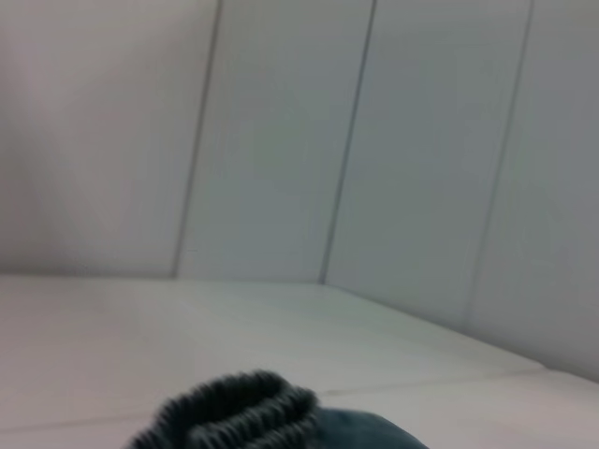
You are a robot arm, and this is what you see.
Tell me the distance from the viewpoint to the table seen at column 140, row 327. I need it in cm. 70.5 cm
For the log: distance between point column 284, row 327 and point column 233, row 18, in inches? 20.2 in
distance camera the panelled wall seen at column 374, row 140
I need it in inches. 43.8 in
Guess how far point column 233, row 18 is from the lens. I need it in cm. 94.5 cm
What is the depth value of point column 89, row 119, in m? 0.853 m
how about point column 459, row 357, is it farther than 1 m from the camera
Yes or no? no
